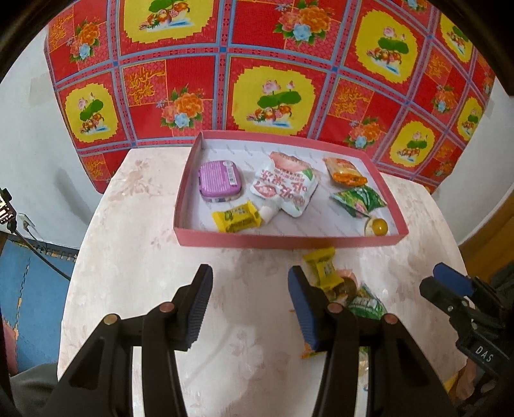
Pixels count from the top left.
If this camera image were flipped horizontally twice, which side of the yellow candy at column 236, row 217 would the orange packet at column 344, row 171 be on: right or left? Answer: right
A sideways reach starts at the orange packet at column 344, row 171 and ends at the yellow candy at column 236, row 217. Which image direction is that, right or left? Answer: left
